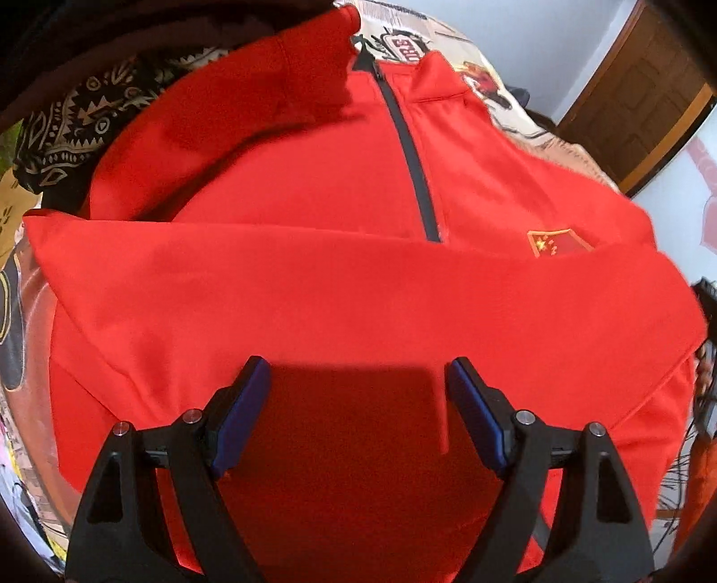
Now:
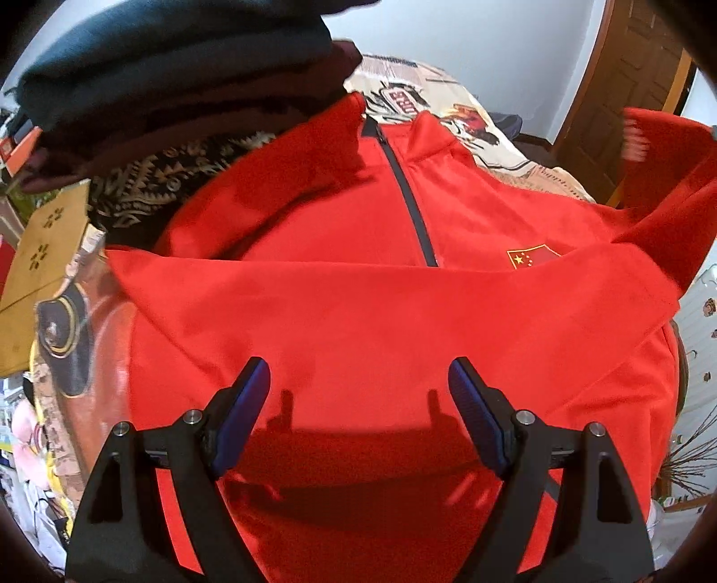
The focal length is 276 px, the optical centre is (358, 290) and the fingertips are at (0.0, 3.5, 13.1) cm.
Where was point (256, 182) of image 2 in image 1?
[197, 112]
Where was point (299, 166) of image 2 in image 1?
[259, 94]
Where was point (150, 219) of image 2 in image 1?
[78, 172]
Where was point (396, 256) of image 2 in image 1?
[387, 223]
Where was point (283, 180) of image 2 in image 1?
[237, 112]
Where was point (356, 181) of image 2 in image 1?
[339, 120]
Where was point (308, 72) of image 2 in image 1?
out of view
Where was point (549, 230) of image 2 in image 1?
[573, 214]
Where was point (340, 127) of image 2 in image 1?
[322, 49]
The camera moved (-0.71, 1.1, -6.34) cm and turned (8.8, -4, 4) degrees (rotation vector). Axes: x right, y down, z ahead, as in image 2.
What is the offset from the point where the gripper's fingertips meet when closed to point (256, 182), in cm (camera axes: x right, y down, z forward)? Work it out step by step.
In image 1: (197, 112)
Lens distortion: too large to triangulate
Depth by eye ≈ 19.1 cm
Right of the camera ≈ -7.9 cm
Down from the camera ≈ -8.3 cm
From the fingertips = (right, down, depth) − fingertips = (-7.9, -8.3, 19.1) − (0.0, 3.5, 13.1) = (-7.9, -11.8, 6.0) cm
Between the fingers? no
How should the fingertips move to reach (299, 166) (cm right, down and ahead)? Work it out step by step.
In image 1: (259, 94)
Lens distortion: too large to triangulate
Depth by eye ≈ 21.0 cm
Right of the camera ≈ -4.9 cm
Down from the camera ≈ -10.3 cm
From the fingertips = (right, down, depth) − fingertips = (-4.9, -10.3, 21.0) − (0.0, 3.5, 13.1) = (-4.9, -13.8, 7.9) cm
Between the fingers? no
